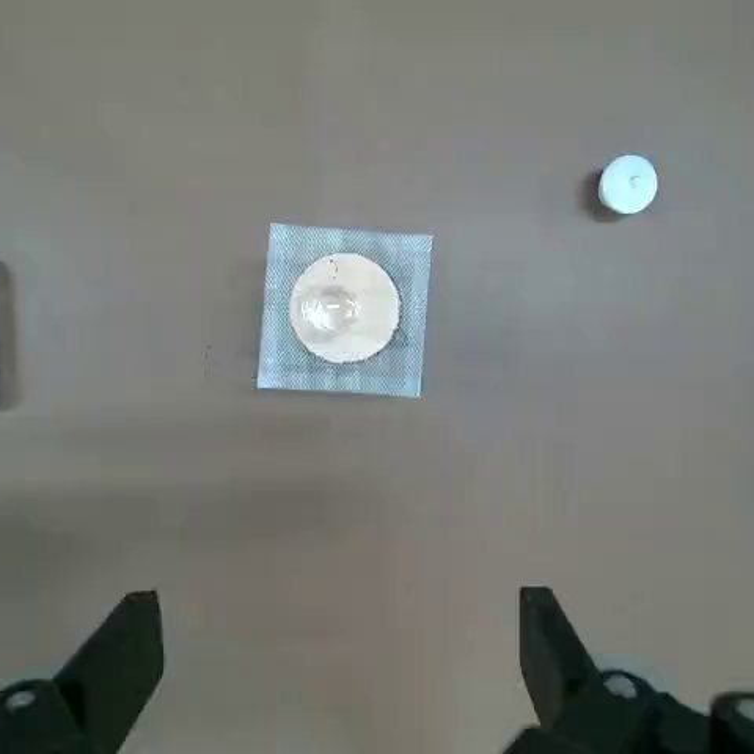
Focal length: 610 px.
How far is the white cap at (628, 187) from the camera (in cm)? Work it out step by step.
Physical size ~ 5.1 cm
Endpoints: (628, 156), (628, 214)
Size in pixels = 214 - 156 = 58 px
Distance = focal length * physical size / size in pixels = 610 * 5.1 / 58 = 53.6 cm
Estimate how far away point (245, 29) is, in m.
0.57
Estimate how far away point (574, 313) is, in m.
0.59
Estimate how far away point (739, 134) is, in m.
0.58
